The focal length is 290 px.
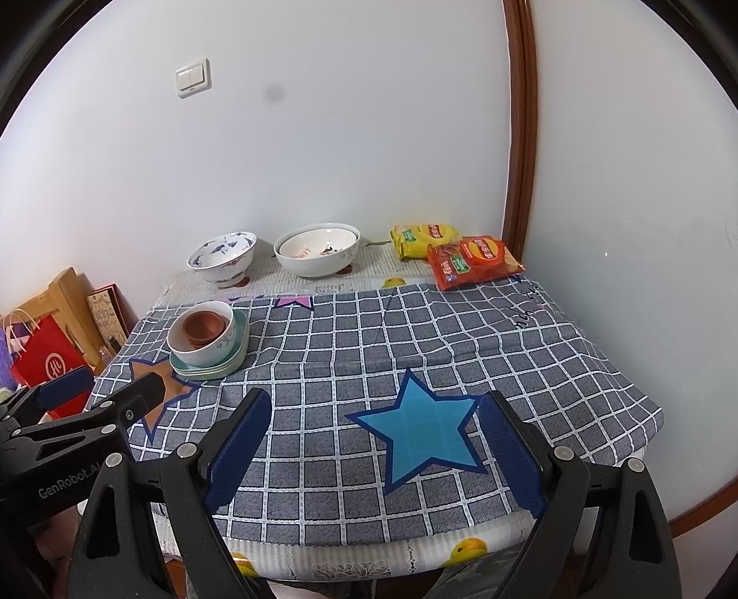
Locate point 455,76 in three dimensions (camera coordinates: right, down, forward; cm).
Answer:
(20.6, -55.5, 52.5)

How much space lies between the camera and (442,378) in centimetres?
37.8

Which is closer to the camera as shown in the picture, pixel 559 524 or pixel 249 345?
pixel 559 524

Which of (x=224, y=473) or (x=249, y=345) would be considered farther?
(x=249, y=345)

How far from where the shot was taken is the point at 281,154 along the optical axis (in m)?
0.604

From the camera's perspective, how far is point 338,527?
8.76 inches

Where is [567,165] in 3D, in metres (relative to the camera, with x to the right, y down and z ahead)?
(0.448, -0.314, 0.486)

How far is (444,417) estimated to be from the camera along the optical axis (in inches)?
12.76

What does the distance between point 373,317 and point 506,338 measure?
0.740 feet

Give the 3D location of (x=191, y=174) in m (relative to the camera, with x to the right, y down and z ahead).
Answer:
(-0.457, -0.328, 0.583)

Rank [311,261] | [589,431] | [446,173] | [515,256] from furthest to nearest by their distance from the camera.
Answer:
[515,256], [446,173], [311,261], [589,431]

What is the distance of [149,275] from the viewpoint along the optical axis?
70.4 cm

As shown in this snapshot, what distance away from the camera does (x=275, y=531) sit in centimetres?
21.4

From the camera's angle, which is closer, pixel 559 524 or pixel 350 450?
pixel 559 524

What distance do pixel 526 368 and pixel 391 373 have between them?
0.671ft

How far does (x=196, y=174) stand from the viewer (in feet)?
1.928

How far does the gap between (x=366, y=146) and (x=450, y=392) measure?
1.870 feet

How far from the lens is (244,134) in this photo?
558mm

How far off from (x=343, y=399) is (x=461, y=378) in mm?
165

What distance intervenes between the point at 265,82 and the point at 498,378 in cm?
76.0

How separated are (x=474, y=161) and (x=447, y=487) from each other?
0.726 m

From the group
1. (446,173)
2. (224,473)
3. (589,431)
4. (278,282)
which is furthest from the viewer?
(446,173)

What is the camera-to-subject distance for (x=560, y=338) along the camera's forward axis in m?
0.411
